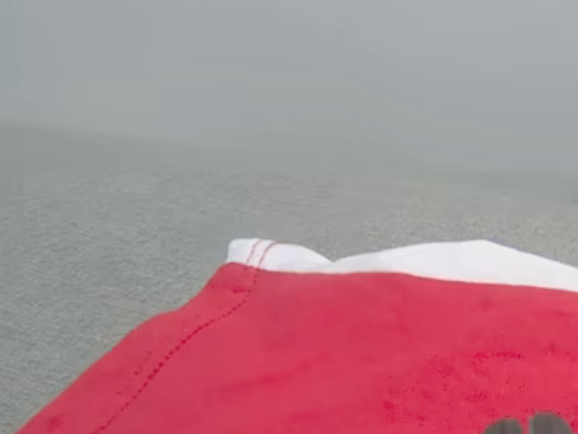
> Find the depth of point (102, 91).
97.5cm
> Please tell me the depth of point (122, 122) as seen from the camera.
98.1cm
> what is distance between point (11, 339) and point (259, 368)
15.0cm
